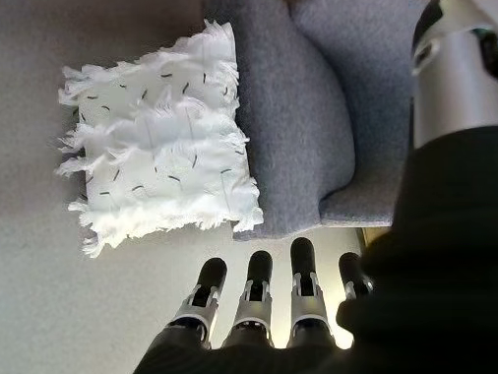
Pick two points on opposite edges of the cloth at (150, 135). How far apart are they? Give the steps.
Real size ≈ 32.1 cm
Edge pixels: (137, 61), (167, 228)
Size in pixels = √((167 - 137)² + (228 - 61)²) = 170 px
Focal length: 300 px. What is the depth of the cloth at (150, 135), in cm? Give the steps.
Depth = focal length × real size / size in pixels = 300 × 32.1 / 170 = 56.6 cm
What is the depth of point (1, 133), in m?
0.55
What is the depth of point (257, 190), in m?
0.60
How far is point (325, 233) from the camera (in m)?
1.56
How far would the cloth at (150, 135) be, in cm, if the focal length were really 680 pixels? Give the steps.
Depth = focal length × real size / size in pixels = 680 × 32.1 / 170 = 128.4 cm
